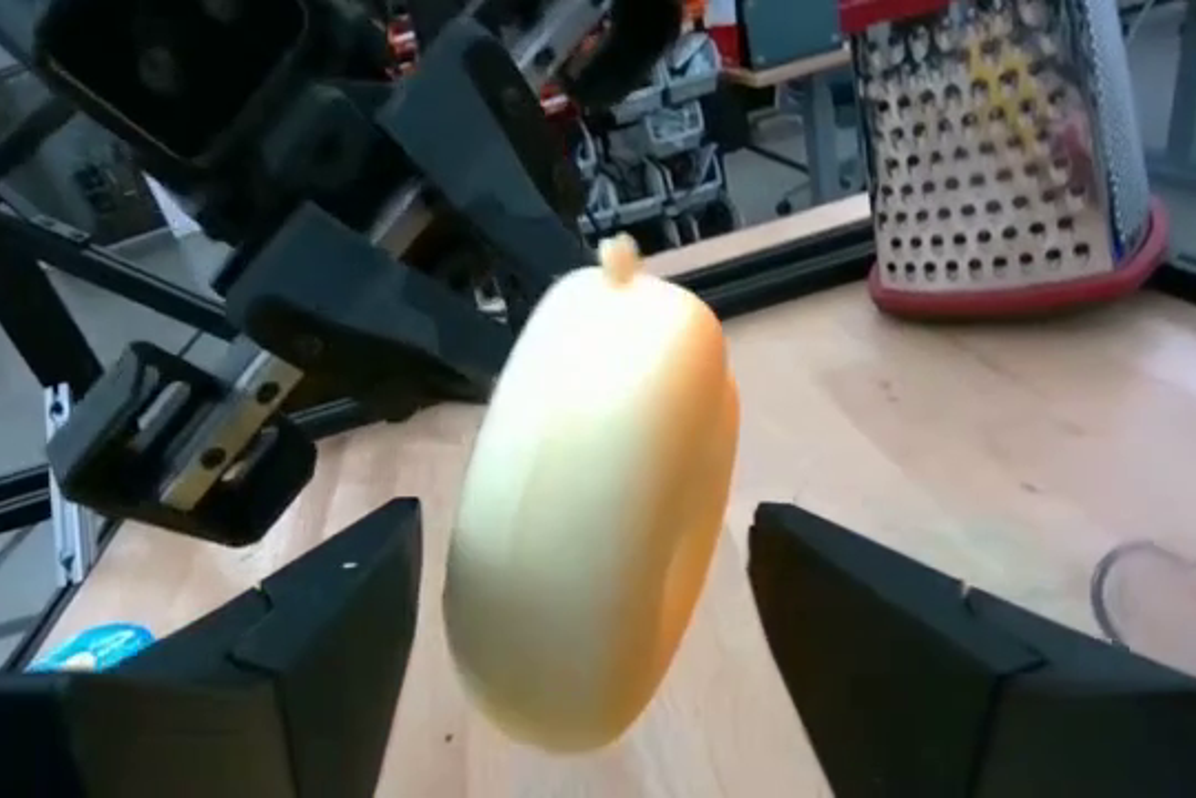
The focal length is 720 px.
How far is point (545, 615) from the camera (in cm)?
9.2
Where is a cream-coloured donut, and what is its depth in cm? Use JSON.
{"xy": [594, 490], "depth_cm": 8.9}
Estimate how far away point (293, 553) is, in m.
0.453
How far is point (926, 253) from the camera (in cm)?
44.4
